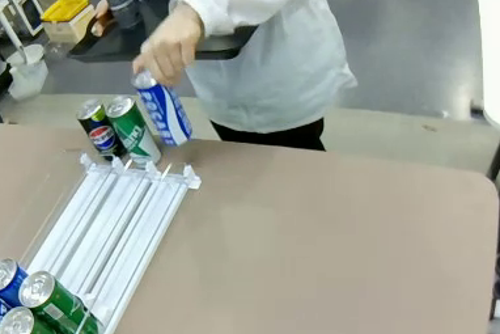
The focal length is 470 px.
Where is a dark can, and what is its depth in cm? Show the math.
Location: (94, 121)
Opposite edges: (85, 102), (111, 156)
Size in the image = √((111 - 85)² + (156 - 102)²) = 60 px
True size ≈ 10.8 cm
Depth = focal length × true size / size in the image = 470 × 10.8 / 60 = 84.6 cm
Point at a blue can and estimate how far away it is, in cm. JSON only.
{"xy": [7, 275], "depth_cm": 57.1}
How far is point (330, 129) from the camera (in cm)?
203.5
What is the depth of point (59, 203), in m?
0.838
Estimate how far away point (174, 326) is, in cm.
62.5
